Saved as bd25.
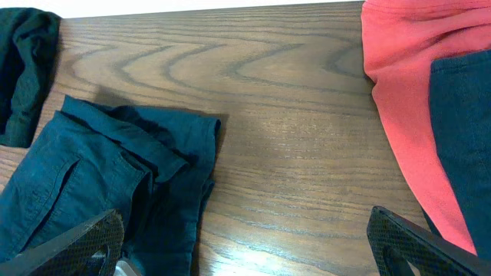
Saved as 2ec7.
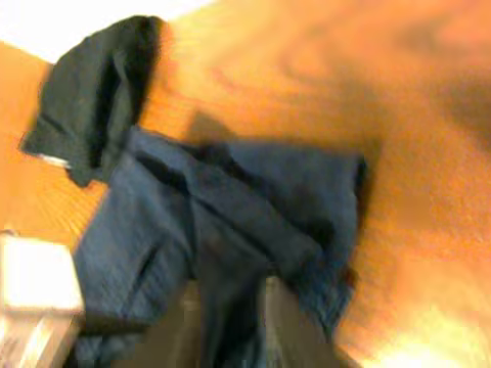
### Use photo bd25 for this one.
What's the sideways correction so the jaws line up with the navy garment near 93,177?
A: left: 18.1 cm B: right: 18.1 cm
A

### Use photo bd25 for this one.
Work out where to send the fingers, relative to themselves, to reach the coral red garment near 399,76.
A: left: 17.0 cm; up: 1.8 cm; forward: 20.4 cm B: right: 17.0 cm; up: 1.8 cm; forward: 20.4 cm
B

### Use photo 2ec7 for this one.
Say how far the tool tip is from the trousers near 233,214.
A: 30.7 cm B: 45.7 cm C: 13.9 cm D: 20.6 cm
C

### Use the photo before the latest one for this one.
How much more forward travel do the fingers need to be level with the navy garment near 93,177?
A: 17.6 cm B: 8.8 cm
A

